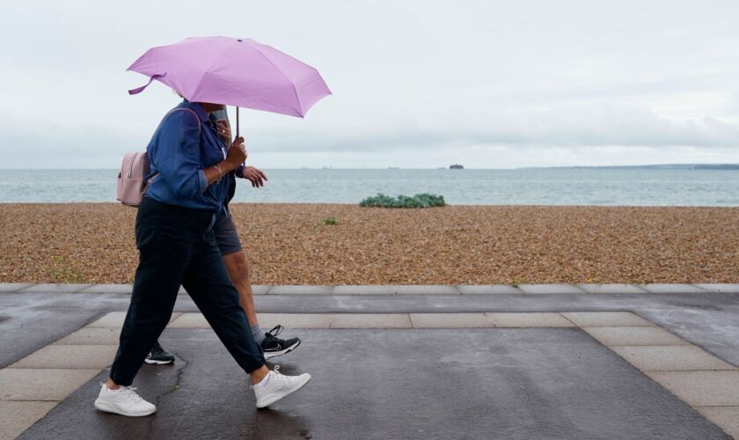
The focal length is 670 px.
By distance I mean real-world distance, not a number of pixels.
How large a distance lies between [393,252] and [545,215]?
878 cm

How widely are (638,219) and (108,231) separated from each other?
1226cm

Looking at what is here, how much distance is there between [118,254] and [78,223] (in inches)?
224

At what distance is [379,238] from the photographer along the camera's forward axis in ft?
40.4

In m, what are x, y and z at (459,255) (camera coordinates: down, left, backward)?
(0.54, -1.38, -10.19)

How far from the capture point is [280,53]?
12.9 ft

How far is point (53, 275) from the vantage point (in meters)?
8.41

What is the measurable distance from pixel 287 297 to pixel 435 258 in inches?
139

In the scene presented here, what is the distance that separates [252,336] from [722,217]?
53.8 ft

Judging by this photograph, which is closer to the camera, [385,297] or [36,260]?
[385,297]

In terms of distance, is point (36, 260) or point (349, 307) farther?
point (36, 260)

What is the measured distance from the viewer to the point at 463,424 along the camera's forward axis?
350 centimetres

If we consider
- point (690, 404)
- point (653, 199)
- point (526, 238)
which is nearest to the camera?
point (690, 404)

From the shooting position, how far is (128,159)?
3.62 m

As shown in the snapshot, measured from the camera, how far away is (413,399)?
3.88 meters

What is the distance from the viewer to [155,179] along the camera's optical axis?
347cm

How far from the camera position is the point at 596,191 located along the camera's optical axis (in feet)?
219

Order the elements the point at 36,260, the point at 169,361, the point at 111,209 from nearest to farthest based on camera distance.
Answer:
1. the point at 169,361
2. the point at 36,260
3. the point at 111,209

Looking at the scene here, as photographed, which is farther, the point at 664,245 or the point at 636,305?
the point at 664,245

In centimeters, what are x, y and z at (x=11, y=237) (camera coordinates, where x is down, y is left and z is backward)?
(32, 663, -1234)

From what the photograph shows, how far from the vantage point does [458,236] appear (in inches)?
496

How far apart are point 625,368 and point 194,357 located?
117 inches

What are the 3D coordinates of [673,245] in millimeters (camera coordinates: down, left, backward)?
(426, -5169, -11328)
